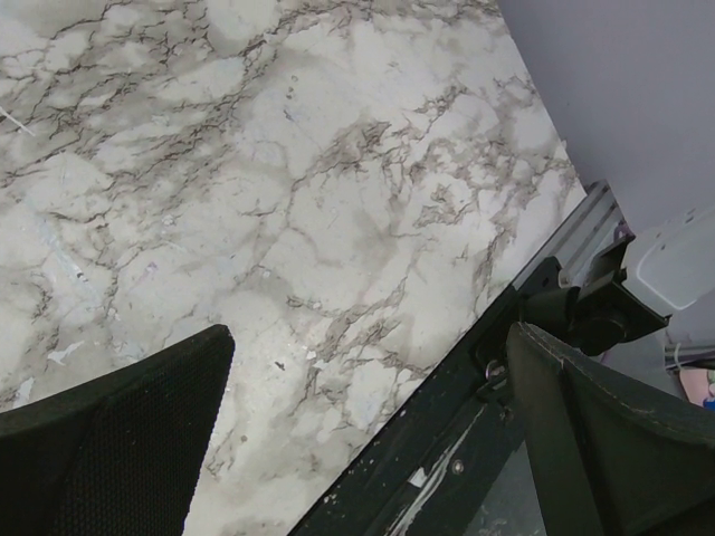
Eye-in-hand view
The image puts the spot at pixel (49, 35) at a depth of 30.1cm.
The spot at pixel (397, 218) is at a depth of 43.8cm.
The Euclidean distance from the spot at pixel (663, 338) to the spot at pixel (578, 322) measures 39.1cm.
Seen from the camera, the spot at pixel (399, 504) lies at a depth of 37.7cm.
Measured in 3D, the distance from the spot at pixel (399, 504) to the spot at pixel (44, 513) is 34.9cm.
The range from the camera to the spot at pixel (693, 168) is 60.1cm.
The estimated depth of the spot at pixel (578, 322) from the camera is 43.1cm.
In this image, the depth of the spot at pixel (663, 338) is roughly 70.9cm.
